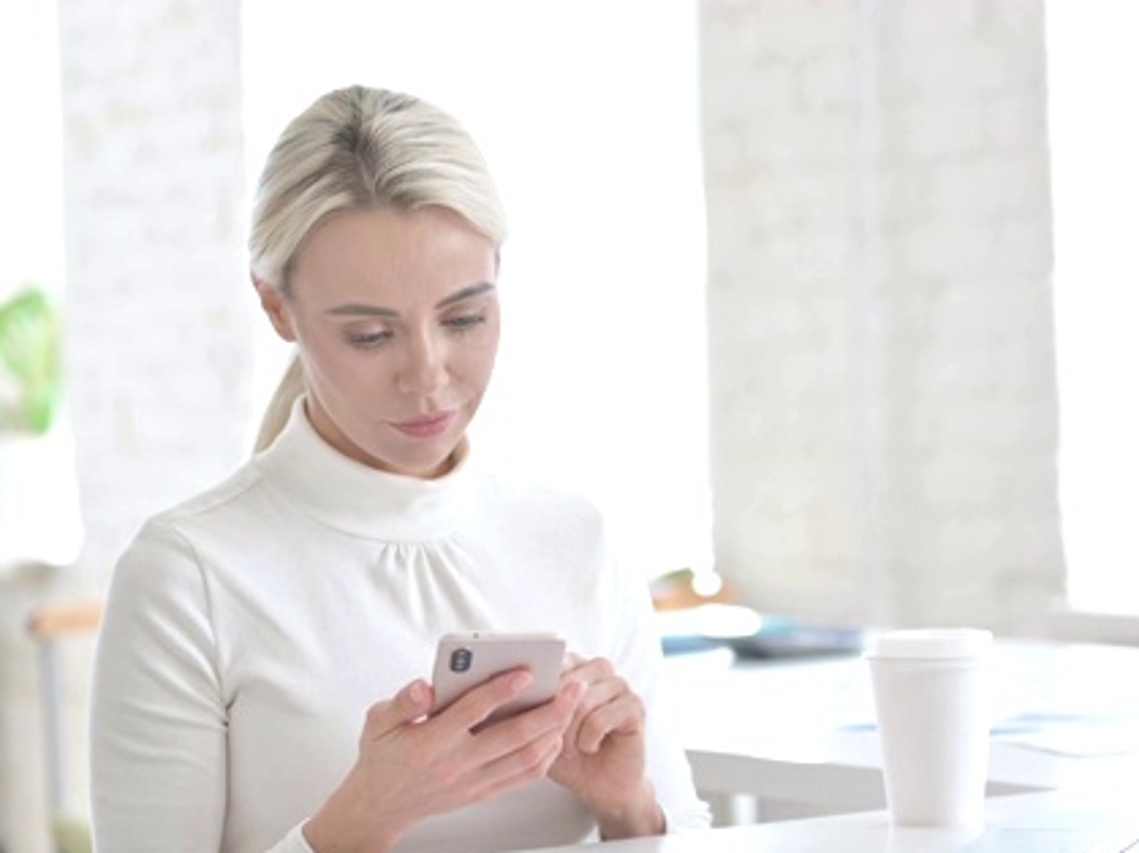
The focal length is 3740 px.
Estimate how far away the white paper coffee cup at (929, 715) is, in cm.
212.8
